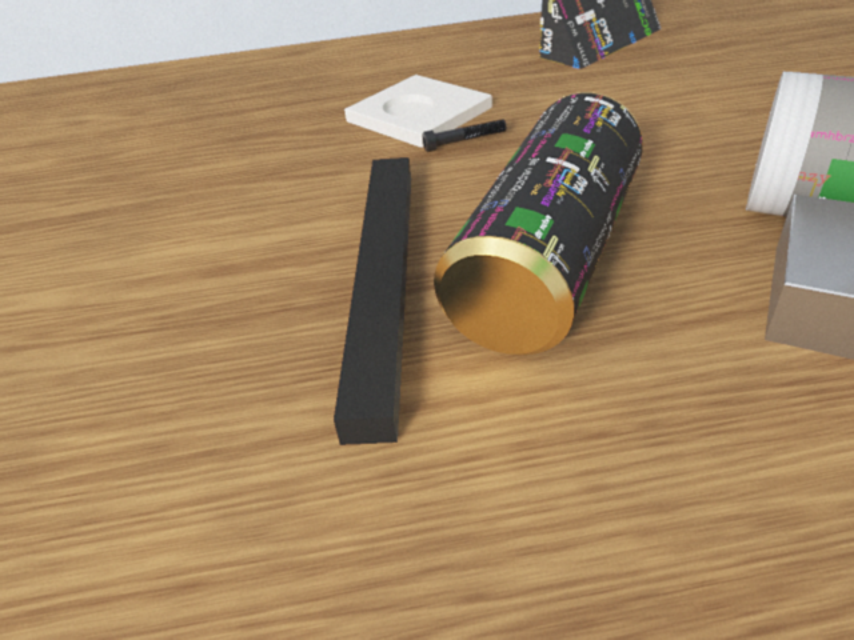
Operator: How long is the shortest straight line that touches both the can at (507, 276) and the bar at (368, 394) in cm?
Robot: 1.6cm.
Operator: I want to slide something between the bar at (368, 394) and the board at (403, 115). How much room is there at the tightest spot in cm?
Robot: 3.8cm.
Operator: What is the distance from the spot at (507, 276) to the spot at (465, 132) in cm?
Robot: 18.6cm.
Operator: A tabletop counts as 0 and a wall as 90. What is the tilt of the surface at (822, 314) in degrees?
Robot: 90 deg.
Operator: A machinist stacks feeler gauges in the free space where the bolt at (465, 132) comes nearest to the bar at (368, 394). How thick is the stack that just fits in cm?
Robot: 2.8cm.
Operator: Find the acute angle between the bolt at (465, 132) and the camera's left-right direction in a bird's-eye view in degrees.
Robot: 17 deg.
